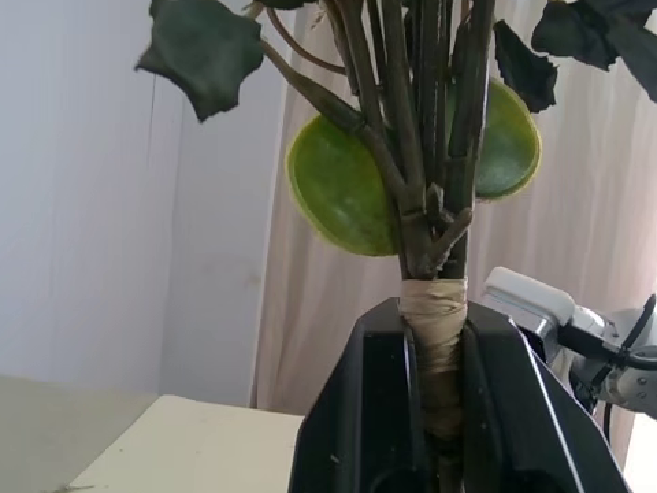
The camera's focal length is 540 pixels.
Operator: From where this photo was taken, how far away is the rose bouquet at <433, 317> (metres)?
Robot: Maybe 0.083 metres.
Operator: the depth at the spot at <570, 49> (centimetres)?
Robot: The camera is 11.9 centimetres from the spot at <570, 49>.
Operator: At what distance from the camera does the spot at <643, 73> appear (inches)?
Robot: Its depth is about 4.1 inches.
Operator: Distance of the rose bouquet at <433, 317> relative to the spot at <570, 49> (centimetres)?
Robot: ~7.7 centimetres
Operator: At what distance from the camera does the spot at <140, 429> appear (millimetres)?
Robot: That's 643 millimetres.
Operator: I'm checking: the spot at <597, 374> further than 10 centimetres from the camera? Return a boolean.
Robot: true
